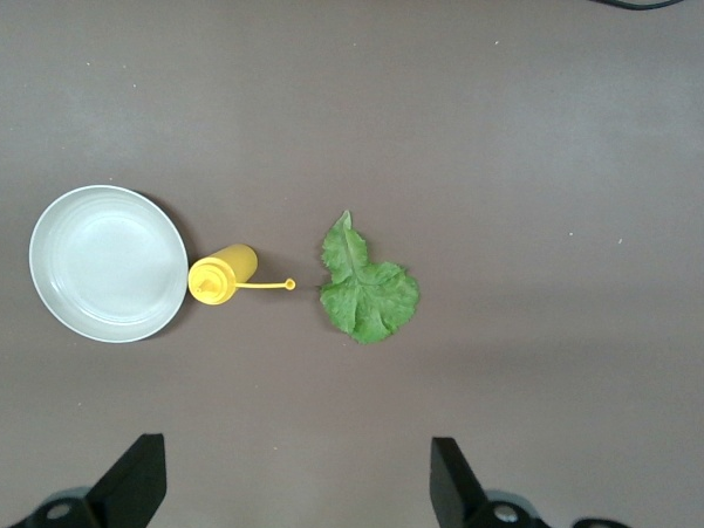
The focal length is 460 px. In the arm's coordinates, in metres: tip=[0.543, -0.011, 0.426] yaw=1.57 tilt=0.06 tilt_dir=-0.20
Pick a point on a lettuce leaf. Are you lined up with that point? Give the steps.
Lettuce leaf: pixel (369, 299)
Spot straight below the gripper: (324, 271)
Offset right in the image ≈ 0.057 m
Offset up in the image ≈ -0.035 m
Image right, in the arm's axes = (cos(yaw), sin(yaw)) = (cos(1.57), sin(1.57)) = (0.001, 1.000)
Image up, in the arm's axes = (-sin(yaw), cos(yaw)) = (-1.000, 0.001)
Move = offset right × image right + offset up × image up = 0.057 × (0.001, 1.000) + (-0.035) × (-1.000, 0.001) = (0.035, 0.057) m
Goal = tip + move = (0.543, -0.011) + (0.035, 0.057) = (0.578, 0.046) m
Distance to move = √(0.035² + 0.057²) = 0.067 m
Lined up (within 0.02 m)? 0.067 ≥ 0.02, so no
